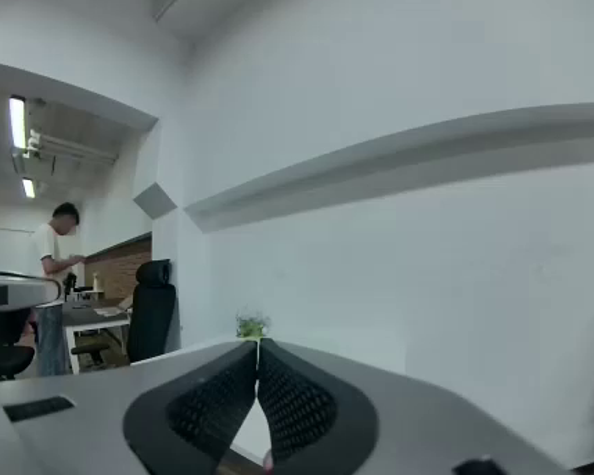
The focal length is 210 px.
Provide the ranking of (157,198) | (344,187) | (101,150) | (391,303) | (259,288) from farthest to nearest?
(101,150), (157,198), (259,288), (344,187), (391,303)

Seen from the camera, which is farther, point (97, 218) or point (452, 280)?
point (97, 218)

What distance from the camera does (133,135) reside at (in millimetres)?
2231

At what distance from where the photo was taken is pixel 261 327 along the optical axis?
93.8cm

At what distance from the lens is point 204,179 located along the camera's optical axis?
1073 mm

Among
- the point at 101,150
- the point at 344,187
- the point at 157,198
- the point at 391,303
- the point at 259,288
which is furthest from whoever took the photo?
the point at 101,150

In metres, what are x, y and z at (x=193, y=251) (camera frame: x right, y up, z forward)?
(-0.648, -0.088, 1.204)

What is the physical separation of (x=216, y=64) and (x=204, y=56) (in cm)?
31.9

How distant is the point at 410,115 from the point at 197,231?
4.123 ft

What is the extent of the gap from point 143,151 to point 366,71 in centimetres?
150.3

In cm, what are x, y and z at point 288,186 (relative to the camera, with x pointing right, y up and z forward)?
(-3.7, 24.7, 99.4)

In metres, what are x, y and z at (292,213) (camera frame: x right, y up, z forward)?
(-0.018, 0.110, 0.973)

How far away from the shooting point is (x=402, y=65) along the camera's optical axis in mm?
593

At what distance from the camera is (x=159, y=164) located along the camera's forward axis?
3.533 feet

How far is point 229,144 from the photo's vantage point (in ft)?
3.233

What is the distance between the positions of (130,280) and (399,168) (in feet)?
9.369

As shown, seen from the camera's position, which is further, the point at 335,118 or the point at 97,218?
the point at 97,218

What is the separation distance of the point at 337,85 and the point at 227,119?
2.005 feet

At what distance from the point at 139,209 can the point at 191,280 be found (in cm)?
115.3

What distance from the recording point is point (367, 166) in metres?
0.820

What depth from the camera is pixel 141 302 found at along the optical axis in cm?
105.7

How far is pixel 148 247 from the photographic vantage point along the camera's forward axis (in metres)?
1.814

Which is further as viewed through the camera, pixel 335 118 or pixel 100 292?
pixel 100 292
